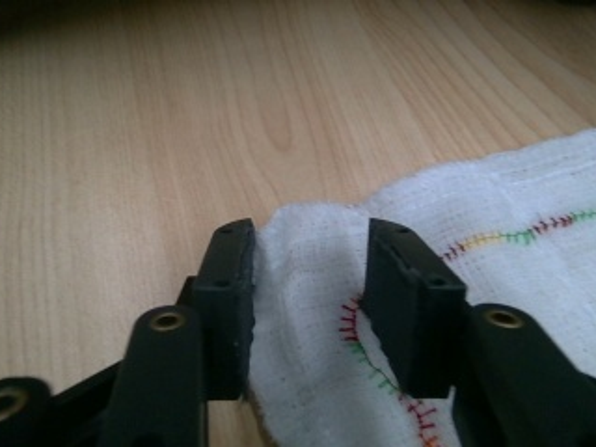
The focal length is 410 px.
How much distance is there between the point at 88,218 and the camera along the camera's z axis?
11.4 centimetres

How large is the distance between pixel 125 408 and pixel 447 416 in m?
0.066

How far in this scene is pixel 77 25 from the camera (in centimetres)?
14.7

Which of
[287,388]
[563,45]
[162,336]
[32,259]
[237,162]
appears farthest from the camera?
[563,45]

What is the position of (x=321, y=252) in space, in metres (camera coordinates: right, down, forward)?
(0.005, 0.007, 0.097)

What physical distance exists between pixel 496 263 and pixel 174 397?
86 mm

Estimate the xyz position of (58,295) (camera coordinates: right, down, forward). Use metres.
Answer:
(-0.064, 0.019, 0.104)

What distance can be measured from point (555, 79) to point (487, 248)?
0.092 meters

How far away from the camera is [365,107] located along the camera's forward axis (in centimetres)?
14.3

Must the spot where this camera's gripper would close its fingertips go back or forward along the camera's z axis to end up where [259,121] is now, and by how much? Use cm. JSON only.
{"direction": "forward", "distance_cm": 2.3}

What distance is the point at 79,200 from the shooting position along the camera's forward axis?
11.6cm

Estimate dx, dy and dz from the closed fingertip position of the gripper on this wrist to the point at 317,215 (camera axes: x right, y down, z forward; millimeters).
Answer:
(2, -11, -11)

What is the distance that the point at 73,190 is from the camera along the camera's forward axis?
0.384 feet

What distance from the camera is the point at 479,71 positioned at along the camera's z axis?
157 millimetres

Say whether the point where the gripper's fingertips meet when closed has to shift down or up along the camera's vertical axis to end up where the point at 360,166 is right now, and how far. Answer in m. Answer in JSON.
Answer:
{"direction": "up", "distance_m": 0.027}

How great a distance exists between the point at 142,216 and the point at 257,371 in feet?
0.191

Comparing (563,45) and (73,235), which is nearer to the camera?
(73,235)

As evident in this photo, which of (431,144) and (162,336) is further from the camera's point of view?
(431,144)

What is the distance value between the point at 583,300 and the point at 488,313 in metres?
0.067

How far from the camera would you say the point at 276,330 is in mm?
89

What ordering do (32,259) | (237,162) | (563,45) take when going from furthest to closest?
1. (563,45)
2. (237,162)
3. (32,259)

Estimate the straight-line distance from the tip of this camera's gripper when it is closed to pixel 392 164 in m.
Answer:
0.044

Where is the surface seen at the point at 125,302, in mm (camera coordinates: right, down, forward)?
(-46, 21, 105)

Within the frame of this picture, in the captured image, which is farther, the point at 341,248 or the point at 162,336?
the point at 341,248

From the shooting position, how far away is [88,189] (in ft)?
0.387

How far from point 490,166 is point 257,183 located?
7.7cm

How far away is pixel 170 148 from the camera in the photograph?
0.417 feet
